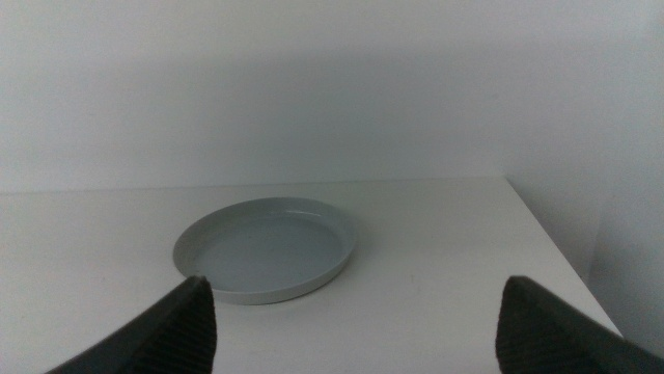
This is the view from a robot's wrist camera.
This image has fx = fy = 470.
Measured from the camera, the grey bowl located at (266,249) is forty-nine centimetres away.
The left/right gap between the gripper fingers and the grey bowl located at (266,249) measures eight centimetres left.
